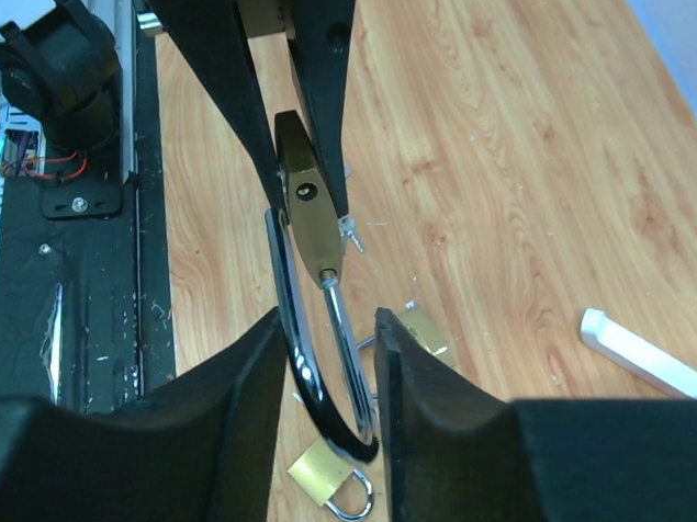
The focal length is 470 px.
Operator: Would you say the point at <189, 53> or the point at <261, 47> is farther from the camera?
Robot: the point at <261, 47>
Operator: Distance, the point at <189, 53> to the point at <478, 133>?
Robot: 19.5 inches
Operator: Depth check: is the point at <378, 274> in front of the point at <478, 133> from the camera's point of view?
Robot: yes
Operator: Say the depth of the point at <287, 462>.
Robot: 15.6 inches
Operator: i need the depth for the point at <304, 361>
Robot: 5.1 inches
Operator: how far between the point at <287, 462> and the point at <304, 361>
Robot: 11.9 inches
Operator: the camera and the point at <283, 75> more than 10 inches apart?
Robot: yes
Operator: Could you tell me how far apart the point at <378, 274> and the point at <261, 47> really are?
Robot: 12.6 inches
